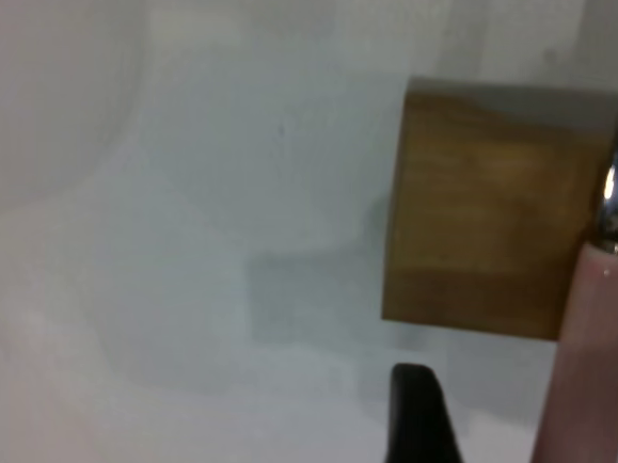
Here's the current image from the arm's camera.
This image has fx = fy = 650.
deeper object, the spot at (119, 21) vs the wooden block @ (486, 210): spot at (119, 21)
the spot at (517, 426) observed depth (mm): 193
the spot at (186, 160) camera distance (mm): 173
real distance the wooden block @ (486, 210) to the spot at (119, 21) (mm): 101
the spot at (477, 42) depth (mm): 152
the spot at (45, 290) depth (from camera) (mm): 195
